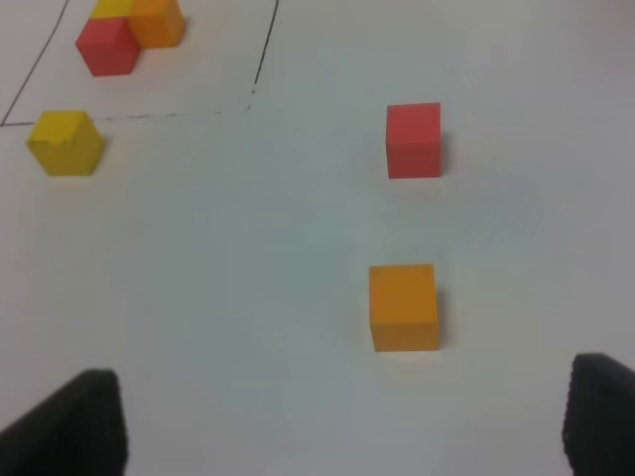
point 393,447 distance to camera (centimeters): 34.7
point 582,243 or point 465,124 in front: point 582,243
point 370,442 / point 393,447 distance (centimeters): 1.3
line length point 582,243 to point 538,80 (centimeters): 17.4
deeper object, point 538,80 vs point 370,442: point 538,80
